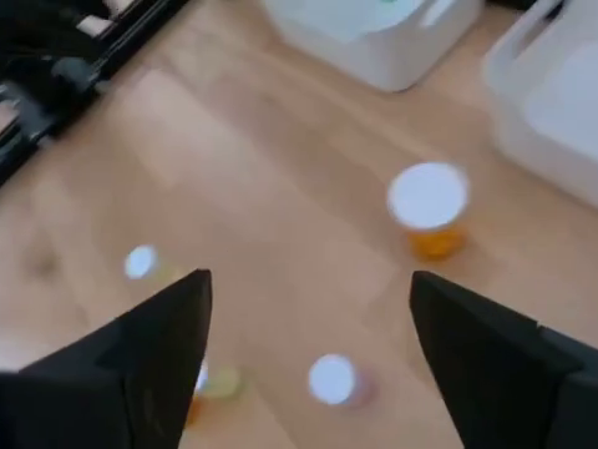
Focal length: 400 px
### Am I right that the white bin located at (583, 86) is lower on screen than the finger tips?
no

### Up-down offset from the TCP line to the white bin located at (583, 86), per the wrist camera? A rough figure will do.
up by 5 centimeters

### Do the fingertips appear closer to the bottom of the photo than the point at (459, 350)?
no

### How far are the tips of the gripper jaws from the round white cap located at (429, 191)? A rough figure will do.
roughly 16 centimeters

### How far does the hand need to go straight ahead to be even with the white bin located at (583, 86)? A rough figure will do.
roughly 22 centimeters

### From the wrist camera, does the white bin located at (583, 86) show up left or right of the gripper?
right

